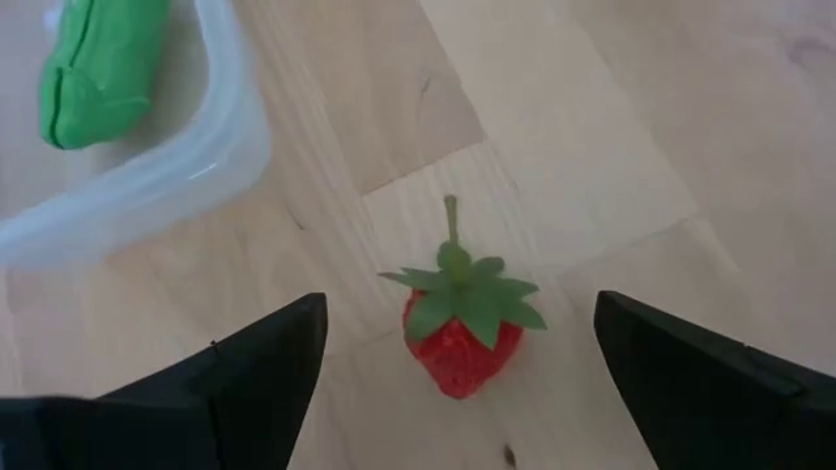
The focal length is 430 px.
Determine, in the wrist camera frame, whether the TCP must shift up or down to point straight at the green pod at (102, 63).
up
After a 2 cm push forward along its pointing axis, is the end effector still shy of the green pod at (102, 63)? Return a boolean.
true
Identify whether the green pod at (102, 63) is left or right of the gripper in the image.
left
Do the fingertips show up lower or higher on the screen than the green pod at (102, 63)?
lower
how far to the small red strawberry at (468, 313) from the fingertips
~0.8 cm
